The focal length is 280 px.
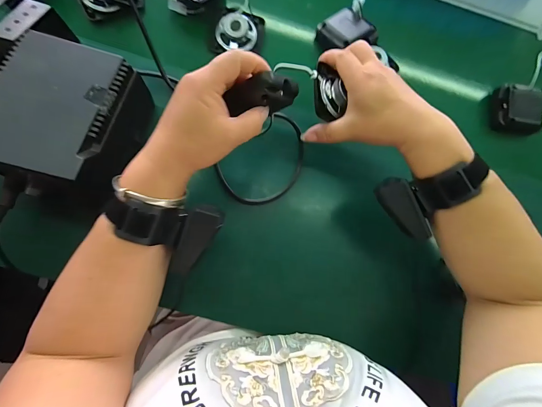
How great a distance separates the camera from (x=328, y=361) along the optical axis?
0.255 metres

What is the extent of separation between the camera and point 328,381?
0.233m

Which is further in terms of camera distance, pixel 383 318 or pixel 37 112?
pixel 383 318

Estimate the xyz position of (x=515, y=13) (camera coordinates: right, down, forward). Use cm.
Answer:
(42.6, -33.1, 48.1)

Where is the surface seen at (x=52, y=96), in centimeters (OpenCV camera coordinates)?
(-20.6, -10.1, 27.2)

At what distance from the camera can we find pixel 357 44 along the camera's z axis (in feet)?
0.985

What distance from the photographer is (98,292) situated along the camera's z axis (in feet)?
0.776

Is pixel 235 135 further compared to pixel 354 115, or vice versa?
pixel 354 115

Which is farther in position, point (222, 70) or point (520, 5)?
point (520, 5)

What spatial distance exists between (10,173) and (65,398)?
21.6 centimetres

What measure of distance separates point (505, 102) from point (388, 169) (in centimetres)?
20.9

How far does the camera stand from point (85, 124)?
0.266 meters

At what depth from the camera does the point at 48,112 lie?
26.6cm

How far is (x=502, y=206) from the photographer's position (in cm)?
26.3

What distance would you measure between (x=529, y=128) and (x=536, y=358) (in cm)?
33.2

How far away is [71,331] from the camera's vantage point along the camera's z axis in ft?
0.766

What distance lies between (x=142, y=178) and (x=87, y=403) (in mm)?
180

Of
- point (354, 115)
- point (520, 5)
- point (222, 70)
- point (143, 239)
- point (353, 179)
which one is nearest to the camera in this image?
point (222, 70)

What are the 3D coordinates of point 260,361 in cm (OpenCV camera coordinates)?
(-0.9, 14.4, 25.6)

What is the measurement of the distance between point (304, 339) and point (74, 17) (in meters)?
0.555

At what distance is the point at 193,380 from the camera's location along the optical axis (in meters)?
0.227

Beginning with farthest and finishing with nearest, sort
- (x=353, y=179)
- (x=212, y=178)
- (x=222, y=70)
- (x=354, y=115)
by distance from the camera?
(x=353, y=179), (x=212, y=178), (x=354, y=115), (x=222, y=70)

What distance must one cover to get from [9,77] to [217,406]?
1.127ft
